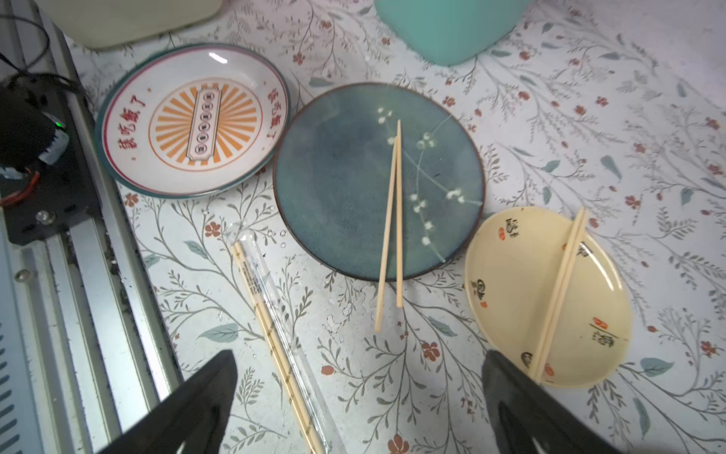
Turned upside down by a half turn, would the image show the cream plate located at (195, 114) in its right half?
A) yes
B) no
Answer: A
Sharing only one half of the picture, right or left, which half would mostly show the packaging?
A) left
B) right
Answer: A
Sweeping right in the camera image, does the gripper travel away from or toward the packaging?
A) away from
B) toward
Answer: A
